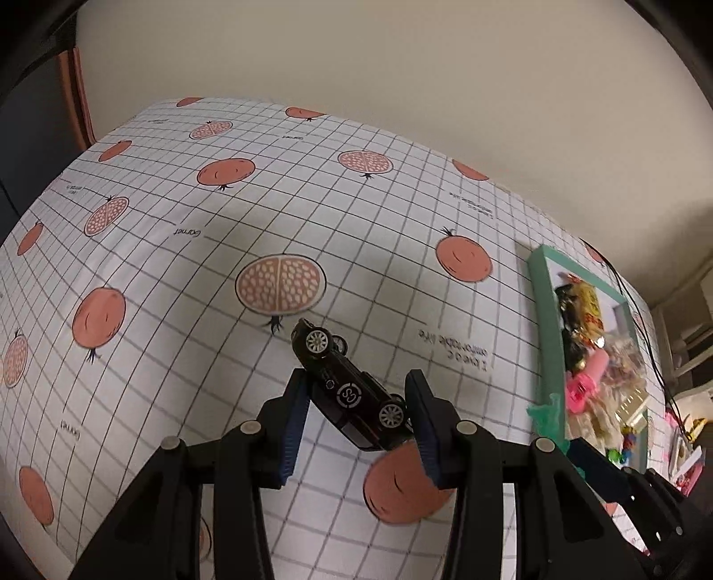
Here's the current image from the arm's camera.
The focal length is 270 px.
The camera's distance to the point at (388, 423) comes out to 103 mm.
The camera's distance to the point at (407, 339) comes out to 210 mm.
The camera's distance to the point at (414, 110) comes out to 355 mm.
